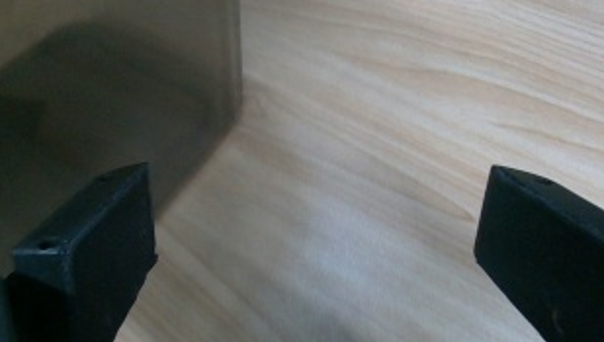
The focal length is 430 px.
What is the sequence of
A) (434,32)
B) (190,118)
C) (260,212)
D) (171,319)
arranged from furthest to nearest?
(434,32) → (190,118) → (260,212) → (171,319)

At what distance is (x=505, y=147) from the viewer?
17.5cm

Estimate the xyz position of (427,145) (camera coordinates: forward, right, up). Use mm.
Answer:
(176, 50, 10)

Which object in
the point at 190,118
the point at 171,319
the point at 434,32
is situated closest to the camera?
the point at 171,319

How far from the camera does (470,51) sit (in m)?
0.204

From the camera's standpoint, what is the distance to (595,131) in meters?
0.179

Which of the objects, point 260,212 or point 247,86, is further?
point 247,86

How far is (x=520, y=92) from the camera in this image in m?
0.190

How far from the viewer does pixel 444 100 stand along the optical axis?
18.8cm

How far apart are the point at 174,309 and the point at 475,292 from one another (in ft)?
0.329

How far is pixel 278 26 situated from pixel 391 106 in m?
0.074

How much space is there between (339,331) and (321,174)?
0.194 ft

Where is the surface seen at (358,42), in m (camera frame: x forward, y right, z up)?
(0.209, 0.027, 0.063)

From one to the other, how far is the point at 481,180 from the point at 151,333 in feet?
0.431

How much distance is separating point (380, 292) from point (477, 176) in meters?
0.061

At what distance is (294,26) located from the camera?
216 mm

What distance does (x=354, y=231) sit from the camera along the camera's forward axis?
0.511ft

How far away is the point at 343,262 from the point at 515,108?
10.3 cm

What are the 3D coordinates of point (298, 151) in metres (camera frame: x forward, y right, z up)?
(0.175, -0.002, 0.008)

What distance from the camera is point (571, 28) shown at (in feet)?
0.695

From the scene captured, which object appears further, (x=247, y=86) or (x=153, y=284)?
(x=247, y=86)

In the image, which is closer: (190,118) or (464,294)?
(464,294)

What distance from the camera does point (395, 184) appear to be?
0.544 ft
